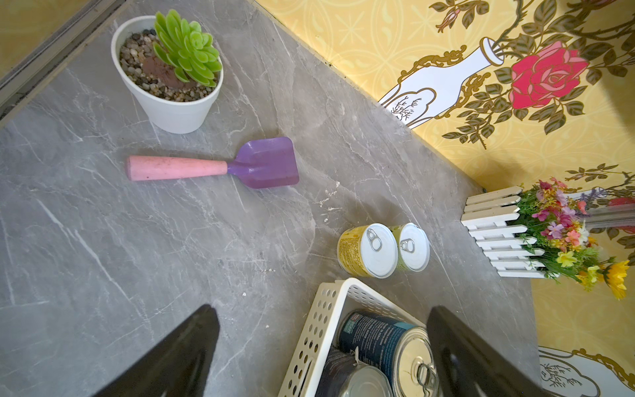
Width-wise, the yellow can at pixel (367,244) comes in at nine centimetres.
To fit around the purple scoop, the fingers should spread seven centimetres.
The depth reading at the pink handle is twenty-four centimetres.
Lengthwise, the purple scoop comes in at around ten centimetres.
